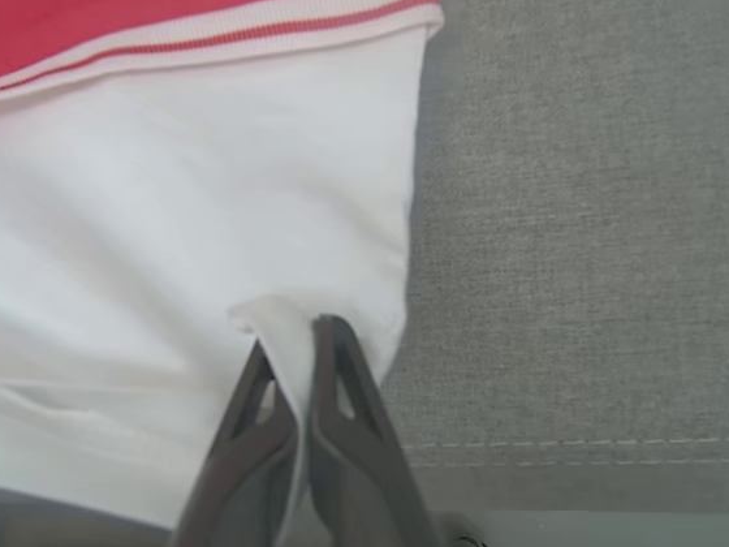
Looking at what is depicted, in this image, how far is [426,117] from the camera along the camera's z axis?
15.5 centimetres

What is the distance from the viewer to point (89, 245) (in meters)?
0.153

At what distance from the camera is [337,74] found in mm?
156

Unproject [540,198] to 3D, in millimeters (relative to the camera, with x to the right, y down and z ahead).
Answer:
(40, -17, 153)

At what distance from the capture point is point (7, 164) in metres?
0.159

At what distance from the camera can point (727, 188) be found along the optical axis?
0.150 m

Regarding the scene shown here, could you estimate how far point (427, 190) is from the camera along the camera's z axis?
0.156m

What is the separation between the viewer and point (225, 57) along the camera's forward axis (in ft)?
0.519

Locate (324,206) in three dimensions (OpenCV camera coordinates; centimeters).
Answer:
(-1.0, -1.6, 14.9)

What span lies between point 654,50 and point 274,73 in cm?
8.6

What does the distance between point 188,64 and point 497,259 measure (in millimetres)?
90

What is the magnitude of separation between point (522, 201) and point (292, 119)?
5.8 cm

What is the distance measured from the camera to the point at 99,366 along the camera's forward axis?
0.143m

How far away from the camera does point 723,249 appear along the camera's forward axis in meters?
0.152

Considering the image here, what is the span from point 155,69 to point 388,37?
0.194 feet

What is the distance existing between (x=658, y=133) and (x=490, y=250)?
4.4 cm

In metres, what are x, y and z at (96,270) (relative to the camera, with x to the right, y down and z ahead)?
(-0.065, -0.001, 0.151)
